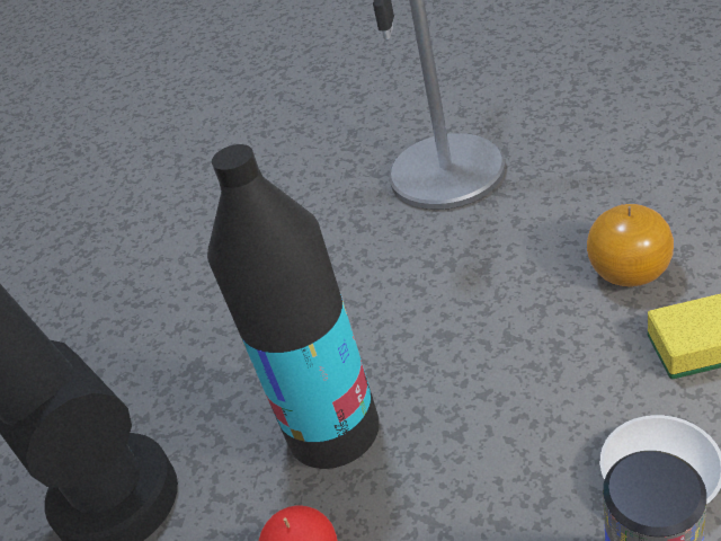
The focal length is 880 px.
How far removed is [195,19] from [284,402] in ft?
3.365

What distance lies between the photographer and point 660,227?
0.836 metres

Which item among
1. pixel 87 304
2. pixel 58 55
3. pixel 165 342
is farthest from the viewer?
pixel 58 55

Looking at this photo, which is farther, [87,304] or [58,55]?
[58,55]

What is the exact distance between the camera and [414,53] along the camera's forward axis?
4.342ft

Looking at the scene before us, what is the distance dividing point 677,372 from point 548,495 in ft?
0.550

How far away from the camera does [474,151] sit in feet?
3.548

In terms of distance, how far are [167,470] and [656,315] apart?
46.3cm

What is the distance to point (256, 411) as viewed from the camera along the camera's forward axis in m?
0.862

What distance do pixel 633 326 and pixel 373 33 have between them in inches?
29.32

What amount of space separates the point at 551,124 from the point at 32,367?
2.336 ft

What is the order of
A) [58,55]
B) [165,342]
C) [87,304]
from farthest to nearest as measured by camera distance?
[58,55] > [87,304] > [165,342]

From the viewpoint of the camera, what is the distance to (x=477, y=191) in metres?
1.024

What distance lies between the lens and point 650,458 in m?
0.591

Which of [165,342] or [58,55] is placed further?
[58,55]

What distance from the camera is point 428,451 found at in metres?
0.784

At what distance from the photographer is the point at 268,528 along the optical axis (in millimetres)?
697

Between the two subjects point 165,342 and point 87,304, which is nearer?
point 165,342

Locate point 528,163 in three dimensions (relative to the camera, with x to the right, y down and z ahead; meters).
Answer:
(0.204, -0.129, 1.064)

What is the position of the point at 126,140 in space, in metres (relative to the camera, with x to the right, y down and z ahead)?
(-0.341, -0.190, 1.305)

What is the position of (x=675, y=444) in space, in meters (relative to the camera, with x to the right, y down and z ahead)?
(0.262, 0.145, 0.727)

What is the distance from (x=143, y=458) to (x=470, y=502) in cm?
29.5

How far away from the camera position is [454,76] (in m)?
1.251
